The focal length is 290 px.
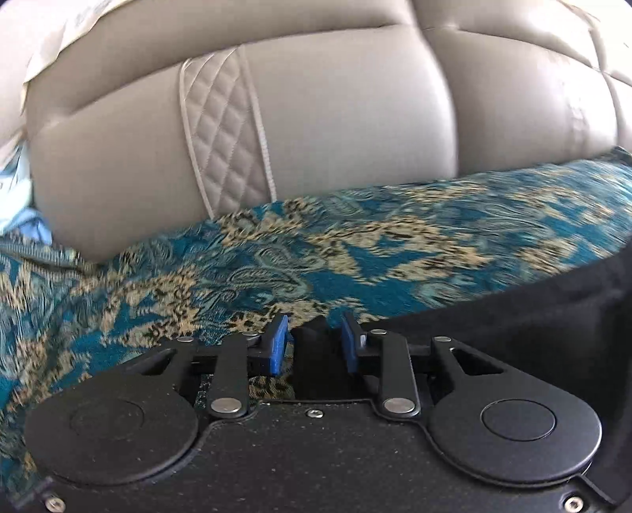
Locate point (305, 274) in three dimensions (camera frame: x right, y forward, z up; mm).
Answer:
(-9, 247, -21)

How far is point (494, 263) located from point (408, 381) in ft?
0.617

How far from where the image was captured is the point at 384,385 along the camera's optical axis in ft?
0.226

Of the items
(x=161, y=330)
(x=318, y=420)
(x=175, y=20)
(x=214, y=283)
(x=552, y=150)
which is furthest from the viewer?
(x=552, y=150)

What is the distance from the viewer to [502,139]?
1.366 ft

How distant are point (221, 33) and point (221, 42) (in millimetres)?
15

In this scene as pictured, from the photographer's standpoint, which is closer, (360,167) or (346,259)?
(346,259)

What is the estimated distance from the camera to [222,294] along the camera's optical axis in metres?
0.243

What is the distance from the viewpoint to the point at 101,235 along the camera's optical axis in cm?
34.2

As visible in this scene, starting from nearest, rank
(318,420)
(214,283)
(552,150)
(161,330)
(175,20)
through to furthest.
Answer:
(318,420)
(161,330)
(214,283)
(175,20)
(552,150)

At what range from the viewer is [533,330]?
13.5 cm

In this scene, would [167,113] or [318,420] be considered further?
[167,113]

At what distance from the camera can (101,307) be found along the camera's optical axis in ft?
0.831

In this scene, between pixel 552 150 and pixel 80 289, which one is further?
pixel 552 150

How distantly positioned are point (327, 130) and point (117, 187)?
294mm

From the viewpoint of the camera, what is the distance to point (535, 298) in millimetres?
153

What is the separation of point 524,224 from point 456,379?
0.852 ft

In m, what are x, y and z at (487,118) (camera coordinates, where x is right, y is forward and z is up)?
(0.291, 0.406, 0.222)

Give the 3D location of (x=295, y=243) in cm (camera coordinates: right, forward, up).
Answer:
(-2.1, 29.5, 0.5)

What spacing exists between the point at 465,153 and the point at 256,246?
0.374m

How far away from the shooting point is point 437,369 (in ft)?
0.263

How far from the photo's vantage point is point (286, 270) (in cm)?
25.5

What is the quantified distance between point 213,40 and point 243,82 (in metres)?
0.103
